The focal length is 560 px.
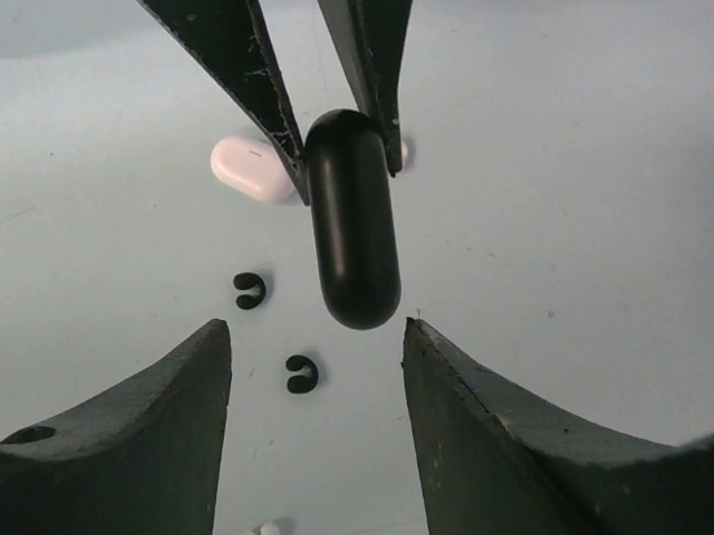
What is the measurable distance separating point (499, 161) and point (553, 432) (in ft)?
1.20

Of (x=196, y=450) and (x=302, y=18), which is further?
(x=302, y=18)

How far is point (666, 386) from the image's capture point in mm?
386

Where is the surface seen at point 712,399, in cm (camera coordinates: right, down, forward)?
(23.5, 8.8, 38.4)

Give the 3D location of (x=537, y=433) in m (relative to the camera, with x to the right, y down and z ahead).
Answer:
(0.024, 0.022, 0.077)

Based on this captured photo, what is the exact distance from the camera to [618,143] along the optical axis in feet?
1.38

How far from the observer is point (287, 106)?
0.15 m

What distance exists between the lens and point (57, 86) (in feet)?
1.45

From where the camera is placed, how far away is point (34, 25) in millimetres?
452

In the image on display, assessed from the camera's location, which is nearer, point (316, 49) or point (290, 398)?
point (290, 398)

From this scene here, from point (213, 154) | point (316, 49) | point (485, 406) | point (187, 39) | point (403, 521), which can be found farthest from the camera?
point (316, 49)

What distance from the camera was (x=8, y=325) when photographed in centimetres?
40.2

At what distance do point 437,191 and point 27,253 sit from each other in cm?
31.7

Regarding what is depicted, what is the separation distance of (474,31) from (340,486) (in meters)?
0.35

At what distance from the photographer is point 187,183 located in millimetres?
421

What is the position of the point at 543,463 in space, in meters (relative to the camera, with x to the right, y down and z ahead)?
(0.020, 0.021, 0.062)

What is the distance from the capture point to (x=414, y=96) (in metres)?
0.43

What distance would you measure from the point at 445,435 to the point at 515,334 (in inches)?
12.19

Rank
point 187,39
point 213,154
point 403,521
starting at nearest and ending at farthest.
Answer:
point 187,39 < point 403,521 < point 213,154

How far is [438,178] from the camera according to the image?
1.373 ft

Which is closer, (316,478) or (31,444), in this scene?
(31,444)

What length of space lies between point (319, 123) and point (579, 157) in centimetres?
30.7

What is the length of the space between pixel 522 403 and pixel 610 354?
33.5cm
